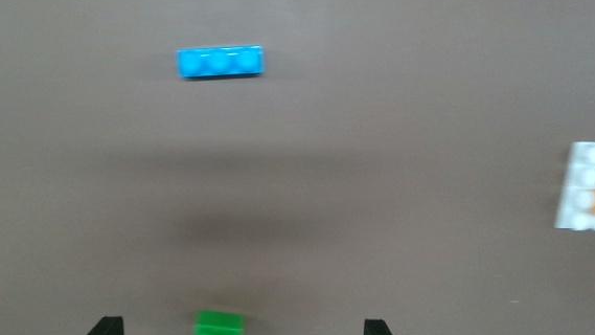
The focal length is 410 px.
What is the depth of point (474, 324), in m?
0.618
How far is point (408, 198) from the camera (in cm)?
56.1
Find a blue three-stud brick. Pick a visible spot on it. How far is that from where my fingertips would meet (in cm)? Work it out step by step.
Where the fingertips would meet: pixel (245, 327), depth ≈ 16.4 cm
Blue three-stud brick: pixel (238, 60), depth ≈ 46.3 cm
Ahead = object depth − fingertip depth = 46.3 − 16.4 = 29.9 cm
Right of the fingertips ≈ -2.6 cm
Down from the fingertips ≈ -19.2 cm
Total distance = √(ahead² + right² + down²) = √(29.9² + (-2.6)² + (-19.2)²) = 35.6 cm
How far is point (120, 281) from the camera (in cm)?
56.9
